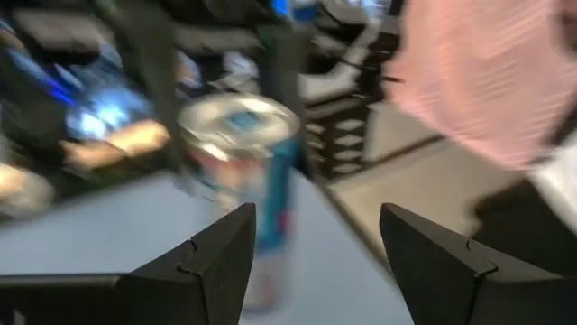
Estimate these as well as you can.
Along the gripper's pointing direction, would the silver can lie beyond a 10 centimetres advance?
No
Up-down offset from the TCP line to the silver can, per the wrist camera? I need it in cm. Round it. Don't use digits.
Two centimetres up
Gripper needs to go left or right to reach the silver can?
Left
